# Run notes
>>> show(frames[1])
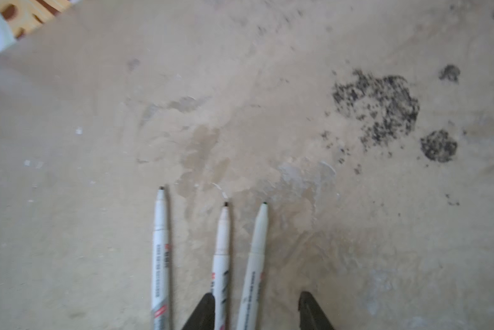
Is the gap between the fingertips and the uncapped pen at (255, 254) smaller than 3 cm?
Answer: No
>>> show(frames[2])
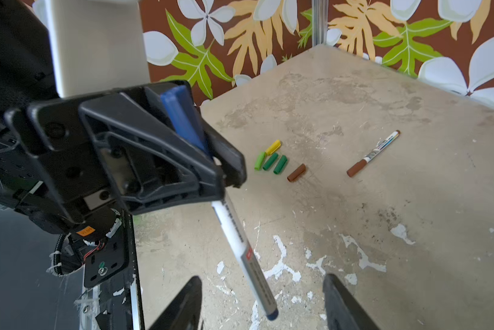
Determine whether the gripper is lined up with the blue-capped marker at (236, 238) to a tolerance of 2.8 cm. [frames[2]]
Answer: Yes
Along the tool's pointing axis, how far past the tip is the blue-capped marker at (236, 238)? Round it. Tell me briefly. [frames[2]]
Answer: 2 cm from the fingertips.
